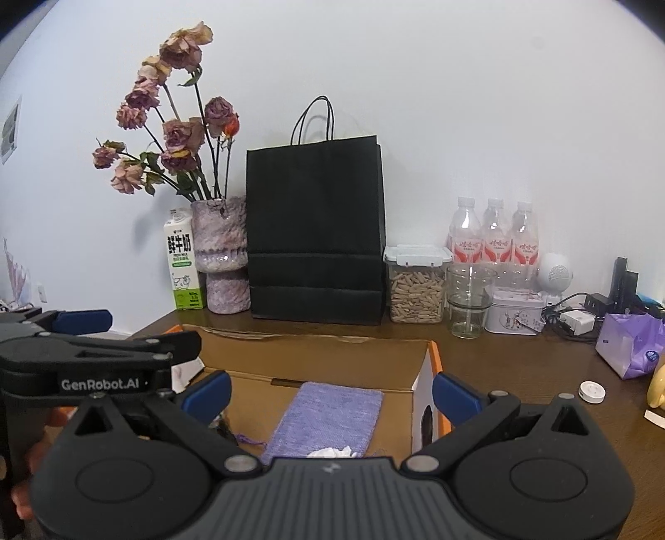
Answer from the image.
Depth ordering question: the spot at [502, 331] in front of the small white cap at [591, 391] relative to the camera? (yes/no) No
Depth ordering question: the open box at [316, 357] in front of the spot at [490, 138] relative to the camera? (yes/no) Yes
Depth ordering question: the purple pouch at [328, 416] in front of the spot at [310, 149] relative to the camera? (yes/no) Yes
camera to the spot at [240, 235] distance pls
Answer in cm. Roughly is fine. 59 centimeters
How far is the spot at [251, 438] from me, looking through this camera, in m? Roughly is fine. 0.28 meters
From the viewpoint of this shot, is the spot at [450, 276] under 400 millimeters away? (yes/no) No
